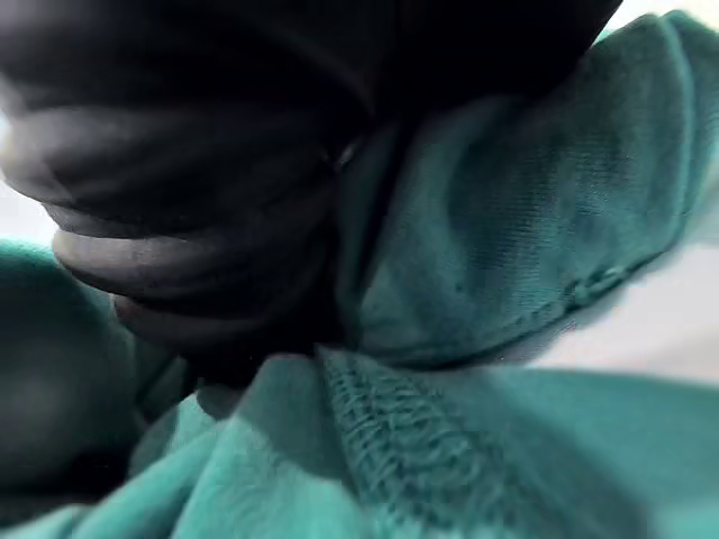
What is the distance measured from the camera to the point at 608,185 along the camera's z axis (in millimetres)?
64

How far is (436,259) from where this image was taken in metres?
0.069

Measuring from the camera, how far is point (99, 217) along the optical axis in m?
0.053

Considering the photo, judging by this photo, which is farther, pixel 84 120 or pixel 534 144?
pixel 534 144

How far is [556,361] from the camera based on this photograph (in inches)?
2.68

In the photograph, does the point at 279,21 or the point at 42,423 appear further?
the point at 42,423

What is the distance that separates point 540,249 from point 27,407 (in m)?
0.111

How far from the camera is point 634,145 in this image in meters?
0.063

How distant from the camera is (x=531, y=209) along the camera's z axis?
0.217ft

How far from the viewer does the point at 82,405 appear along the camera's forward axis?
0.078 metres

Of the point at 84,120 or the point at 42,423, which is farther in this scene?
the point at 42,423

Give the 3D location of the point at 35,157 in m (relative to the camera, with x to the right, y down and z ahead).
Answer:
(-0.043, -0.017, 0.046)

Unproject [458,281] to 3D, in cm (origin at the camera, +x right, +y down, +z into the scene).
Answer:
(2.2, -0.1, 6.9)

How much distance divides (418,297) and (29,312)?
84 millimetres

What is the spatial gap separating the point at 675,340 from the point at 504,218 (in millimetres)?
39

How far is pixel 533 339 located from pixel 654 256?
2.9 centimetres

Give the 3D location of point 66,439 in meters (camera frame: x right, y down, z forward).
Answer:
(-0.064, 0.035, 0.076)

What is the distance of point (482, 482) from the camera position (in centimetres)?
4.8

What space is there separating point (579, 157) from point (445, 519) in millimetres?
66

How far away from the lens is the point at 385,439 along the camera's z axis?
0.169 ft
